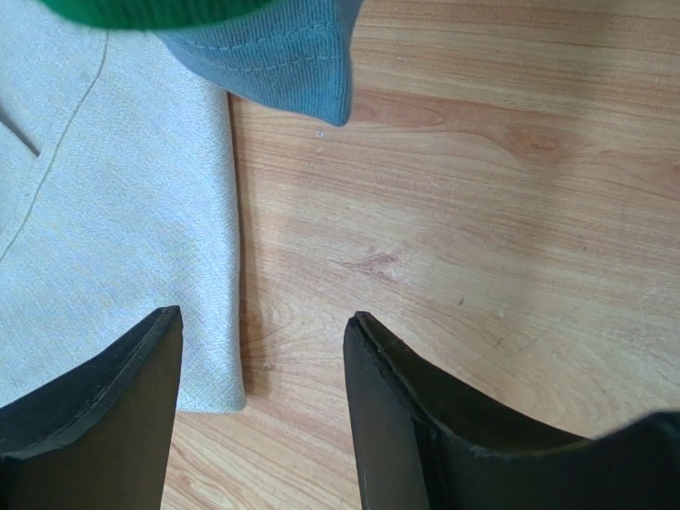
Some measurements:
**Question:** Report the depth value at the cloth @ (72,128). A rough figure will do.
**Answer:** Maybe 32 cm.

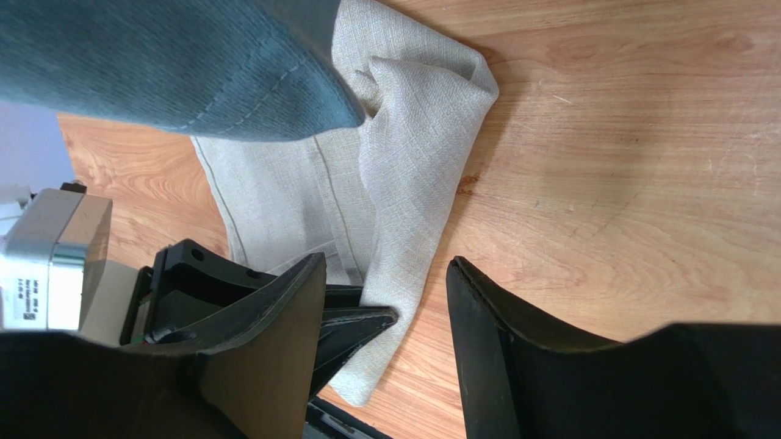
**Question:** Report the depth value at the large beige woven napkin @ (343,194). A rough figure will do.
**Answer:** Maybe 25 cm.

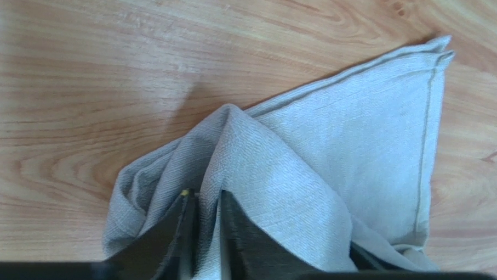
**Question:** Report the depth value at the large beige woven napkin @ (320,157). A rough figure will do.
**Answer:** Maybe 19 cm.

